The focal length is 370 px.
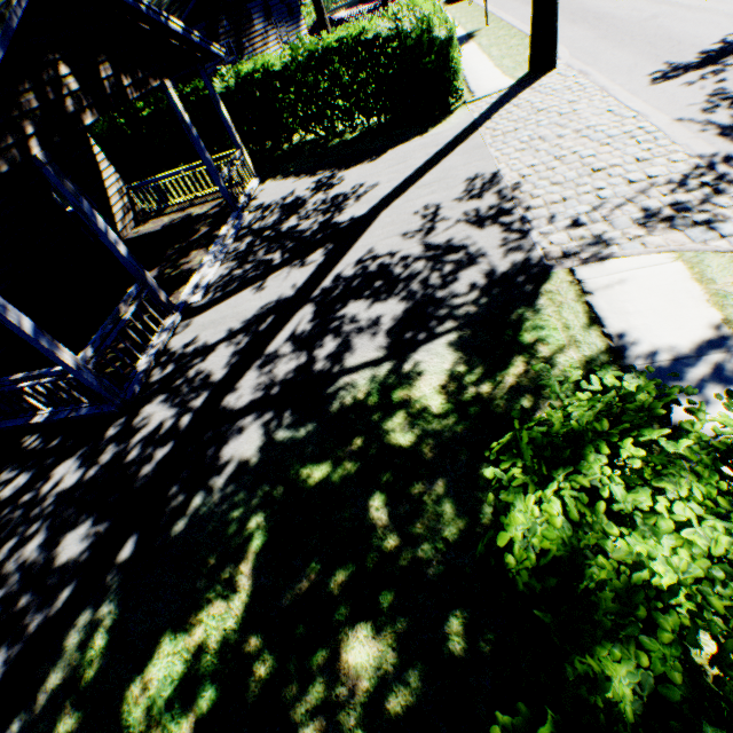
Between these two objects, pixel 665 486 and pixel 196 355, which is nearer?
pixel 665 486

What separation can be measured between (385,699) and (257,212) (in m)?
12.0

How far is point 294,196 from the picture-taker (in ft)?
37.8

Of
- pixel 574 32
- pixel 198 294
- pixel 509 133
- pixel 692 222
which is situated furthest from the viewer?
pixel 574 32

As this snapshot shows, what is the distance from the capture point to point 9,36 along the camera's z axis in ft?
17.3

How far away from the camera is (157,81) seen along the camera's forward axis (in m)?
8.92

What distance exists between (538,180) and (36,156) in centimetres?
928

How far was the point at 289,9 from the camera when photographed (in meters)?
22.9

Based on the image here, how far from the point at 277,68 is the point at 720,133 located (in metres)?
12.5

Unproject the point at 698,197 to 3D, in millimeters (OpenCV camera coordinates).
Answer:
(5509, -2807, 6090)

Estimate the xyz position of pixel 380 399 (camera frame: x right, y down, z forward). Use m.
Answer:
(0.21, 0.47, 5.27)

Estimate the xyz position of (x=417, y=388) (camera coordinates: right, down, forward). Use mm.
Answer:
(724, 317, 5203)

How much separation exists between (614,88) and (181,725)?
15.2m

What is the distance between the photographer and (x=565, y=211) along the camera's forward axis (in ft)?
22.7

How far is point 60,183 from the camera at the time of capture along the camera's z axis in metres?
6.22

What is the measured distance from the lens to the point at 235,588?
4.10m

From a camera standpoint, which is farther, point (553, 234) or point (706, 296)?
point (553, 234)

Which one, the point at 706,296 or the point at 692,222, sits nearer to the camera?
the point at 706,296

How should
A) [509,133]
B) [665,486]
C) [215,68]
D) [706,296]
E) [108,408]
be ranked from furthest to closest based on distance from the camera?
[215,68], [509,133], [108,408], [706,296], [665,486]

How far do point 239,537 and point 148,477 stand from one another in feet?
6.92

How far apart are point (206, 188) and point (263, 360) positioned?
1053cm

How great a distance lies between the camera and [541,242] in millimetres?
6551

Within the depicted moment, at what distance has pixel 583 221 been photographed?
6523mm
